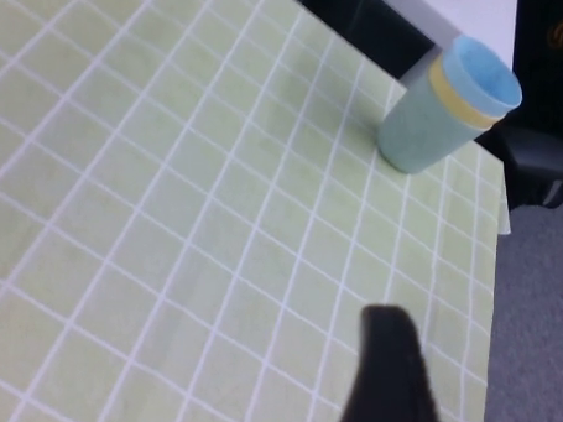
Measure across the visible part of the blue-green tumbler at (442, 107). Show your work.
Physical span ≈ 12.5 cm
Edge pixels: (382, 156), (502, 60)
Apparent span = √((502 − 382)² + (156 − 60)²) = 154 px
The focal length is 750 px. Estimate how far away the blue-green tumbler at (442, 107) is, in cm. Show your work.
Distance from the camera = focal length × physical span ÷ apparent span = 750 × 12.5 ÷ 154 = 60.9 cm
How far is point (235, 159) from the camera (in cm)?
53.7
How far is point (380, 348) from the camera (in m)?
0.10
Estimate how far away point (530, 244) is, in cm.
222.6
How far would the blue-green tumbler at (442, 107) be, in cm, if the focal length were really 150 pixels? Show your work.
Distance from the camera = focal length × physical span ÷ apparent span = 150 × 12.5 ÷ 154 = 12.2 cm
